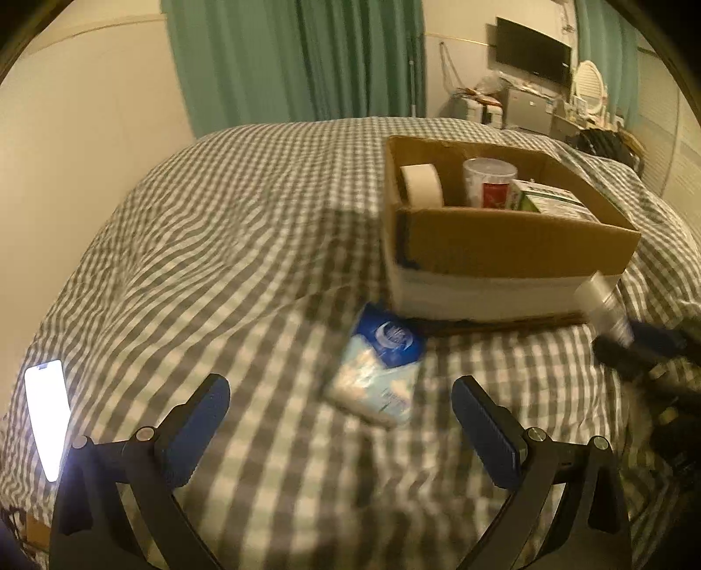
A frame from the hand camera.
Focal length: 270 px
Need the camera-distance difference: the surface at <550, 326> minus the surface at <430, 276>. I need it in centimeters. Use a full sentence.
Measured from the camera, the surface at <550, 326> sits behind the surface at <430, 276> by 3cm.
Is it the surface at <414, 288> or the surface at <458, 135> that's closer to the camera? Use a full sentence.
Between the surface at <414, 288> and the surface at <458, 135>, the one more in the foreground is the surface at <414, 288>.
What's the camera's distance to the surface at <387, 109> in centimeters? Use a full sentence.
Along the camera's viewing axis, the surface at <387, 109> is 188cm out.
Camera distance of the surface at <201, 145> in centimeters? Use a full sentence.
The surface at <201, 145> sits 45cm from the camera.
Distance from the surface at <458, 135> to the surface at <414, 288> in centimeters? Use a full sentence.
The surface at <458, 135> lies at a distance from the surface at <414, 288> of about 50cm.
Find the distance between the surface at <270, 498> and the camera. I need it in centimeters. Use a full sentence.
The surface at <270, 498> sits 9cm from the camera.
